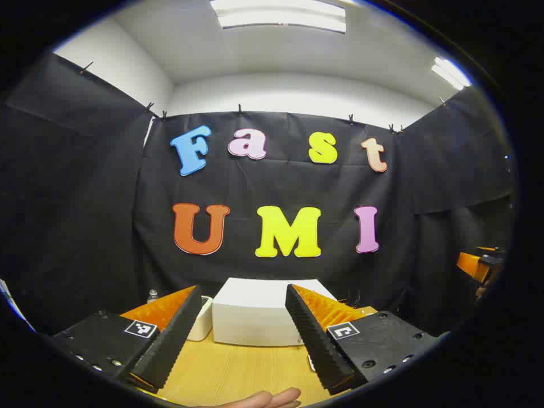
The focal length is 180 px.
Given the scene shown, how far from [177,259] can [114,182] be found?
0.604m

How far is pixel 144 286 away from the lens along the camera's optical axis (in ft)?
2.570

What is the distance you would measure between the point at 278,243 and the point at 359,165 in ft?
2.488

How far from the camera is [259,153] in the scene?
1031 millimetres

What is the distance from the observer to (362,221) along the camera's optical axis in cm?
98.1

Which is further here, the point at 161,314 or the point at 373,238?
the point at 373,238

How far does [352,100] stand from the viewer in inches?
51.13

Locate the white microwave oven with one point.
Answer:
(258, 312)

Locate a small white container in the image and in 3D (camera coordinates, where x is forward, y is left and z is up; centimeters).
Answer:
(203, 319), at (48.2, 22.5, -46.7)

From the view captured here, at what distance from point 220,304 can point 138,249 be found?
0.710 meters

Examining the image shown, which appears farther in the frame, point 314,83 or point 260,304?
point 314,83

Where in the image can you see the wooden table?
[228, 371]

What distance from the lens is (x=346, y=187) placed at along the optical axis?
40.61 inches

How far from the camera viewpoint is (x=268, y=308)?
18.21 inches

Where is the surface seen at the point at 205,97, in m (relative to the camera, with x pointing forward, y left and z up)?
(1.418, 0.618, 1.206)

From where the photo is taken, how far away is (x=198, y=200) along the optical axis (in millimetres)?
935

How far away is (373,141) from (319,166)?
535mm

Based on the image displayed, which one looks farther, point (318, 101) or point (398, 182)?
point (318, 101)

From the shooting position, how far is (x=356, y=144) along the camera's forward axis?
1.101m

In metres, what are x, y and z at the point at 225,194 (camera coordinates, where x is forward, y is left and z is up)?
(0.966, 0.255, 0.059)
